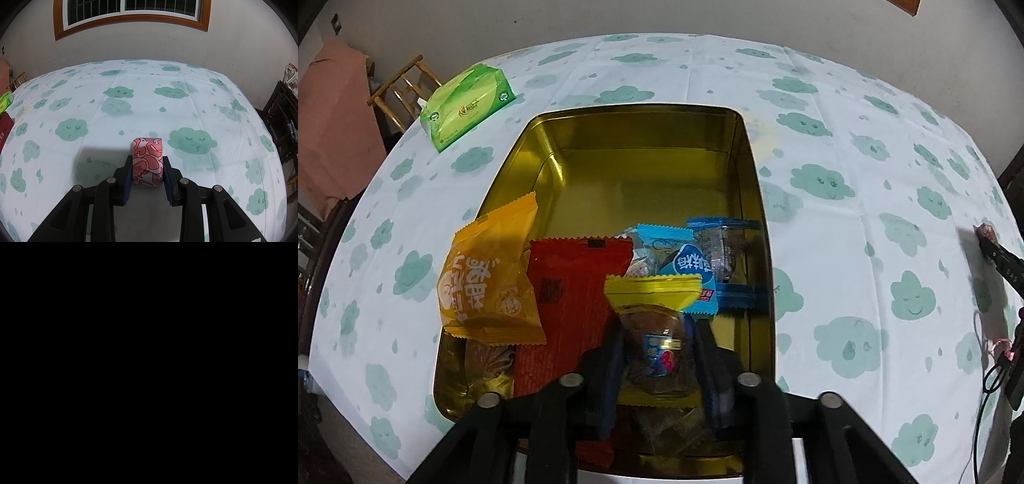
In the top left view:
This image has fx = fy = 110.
Question: Measure the width of the pink-wrapped snack at (x=147, y=160) from the image.
Answer: Around 2.9cm across.

Question: Which of these is closer to the viewer: the pink-wrapped snack at (x=147, y=160) or the tablecloth at (x=130, y=115)?
Answer: The pink-wrapped snack.

Question: Tell me the distance between the tablecloth at (x=130, y=115) and the pink-wrapped snack at (x=147, y=160).
Answer: 9.4cm

